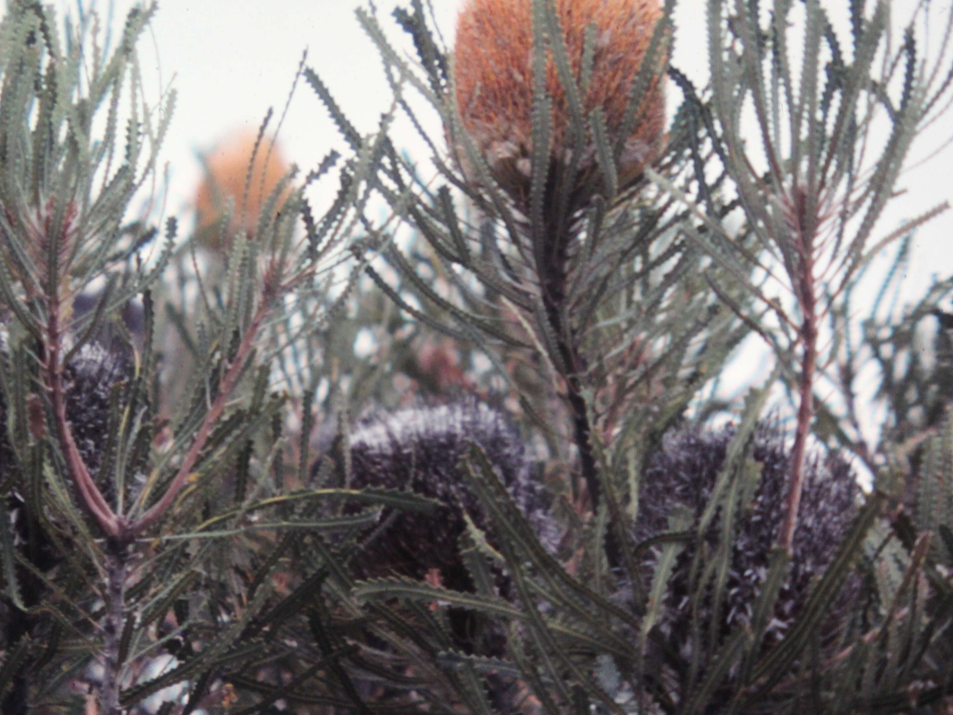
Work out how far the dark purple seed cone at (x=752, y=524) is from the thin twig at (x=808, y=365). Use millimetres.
96 millimetres.
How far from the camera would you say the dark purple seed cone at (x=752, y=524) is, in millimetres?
533 millimetres.
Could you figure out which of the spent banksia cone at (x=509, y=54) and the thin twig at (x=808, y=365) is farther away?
The spent banksia cone.
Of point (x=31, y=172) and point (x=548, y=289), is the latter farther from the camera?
Yes.
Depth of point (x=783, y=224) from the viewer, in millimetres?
467 millimetres.
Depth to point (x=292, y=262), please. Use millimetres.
493 millimetres.
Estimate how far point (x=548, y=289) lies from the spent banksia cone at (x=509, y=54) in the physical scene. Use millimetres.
89 millimetres.
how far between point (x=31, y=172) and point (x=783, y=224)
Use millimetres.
242 millimetres.
